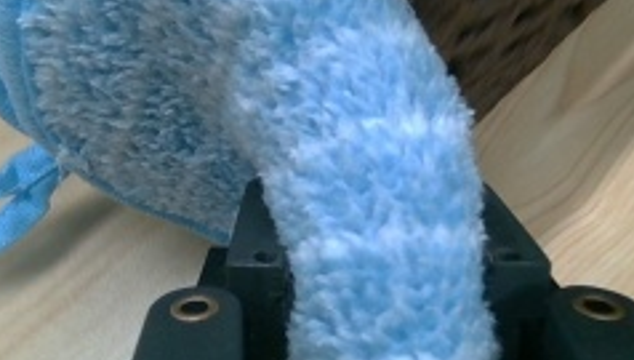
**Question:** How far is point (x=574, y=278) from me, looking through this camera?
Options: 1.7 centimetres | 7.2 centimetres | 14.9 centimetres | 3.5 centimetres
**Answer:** 14.9 centimetres

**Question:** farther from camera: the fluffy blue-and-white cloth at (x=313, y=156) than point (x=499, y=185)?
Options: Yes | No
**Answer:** No

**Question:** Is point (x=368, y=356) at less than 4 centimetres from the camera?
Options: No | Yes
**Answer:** No

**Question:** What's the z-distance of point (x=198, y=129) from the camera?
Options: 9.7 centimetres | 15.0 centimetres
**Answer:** 9.7 centimetres

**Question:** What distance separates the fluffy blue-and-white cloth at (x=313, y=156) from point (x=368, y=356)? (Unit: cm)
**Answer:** 2.5 centimetres

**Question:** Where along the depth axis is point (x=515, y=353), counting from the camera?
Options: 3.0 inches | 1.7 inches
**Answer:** 3.0 inches

